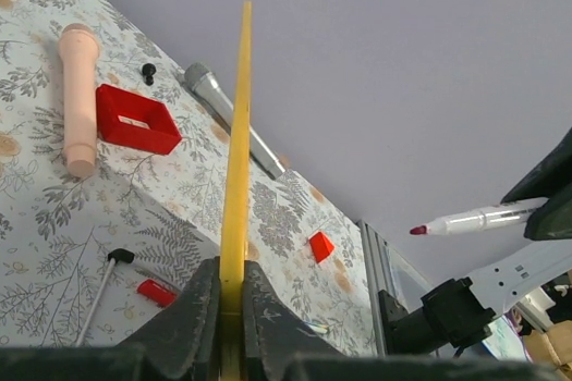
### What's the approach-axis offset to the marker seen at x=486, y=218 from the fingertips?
Roughly 1.7 inches

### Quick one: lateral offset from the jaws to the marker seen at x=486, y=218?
Right 4.2 inches

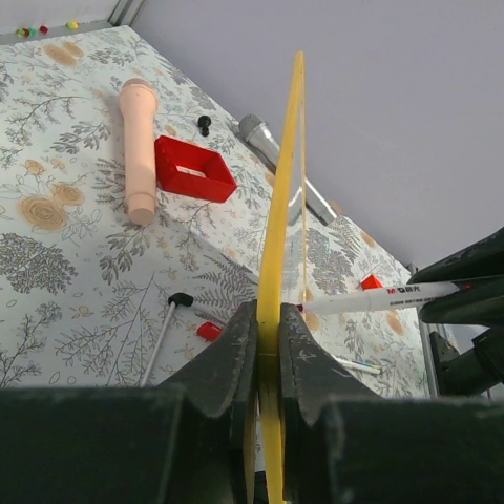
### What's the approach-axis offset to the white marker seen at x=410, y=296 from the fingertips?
Roughly 1.3 inches

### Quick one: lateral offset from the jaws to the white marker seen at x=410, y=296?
Right 2.4 inches

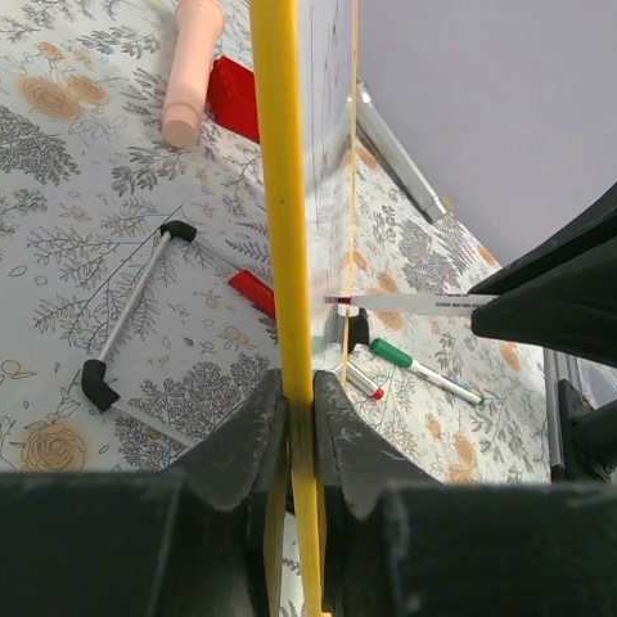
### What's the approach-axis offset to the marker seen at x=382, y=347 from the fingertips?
Roughly 7.4 inches

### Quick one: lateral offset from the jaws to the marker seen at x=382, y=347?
Right 2.5 inches

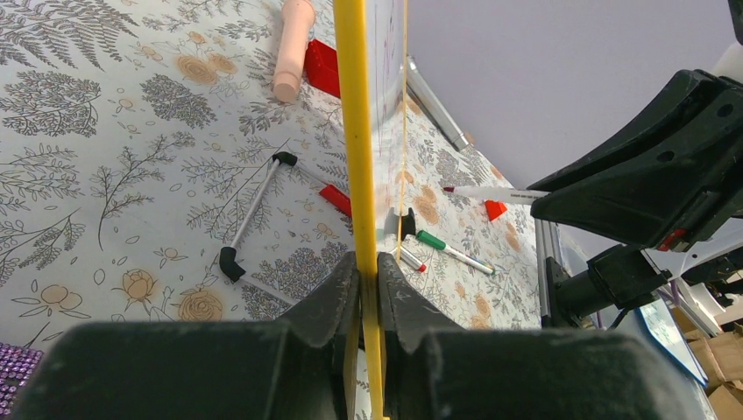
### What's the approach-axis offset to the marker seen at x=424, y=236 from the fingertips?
Roughly 7.4 inches

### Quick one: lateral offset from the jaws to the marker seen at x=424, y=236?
Right 2.5 inches

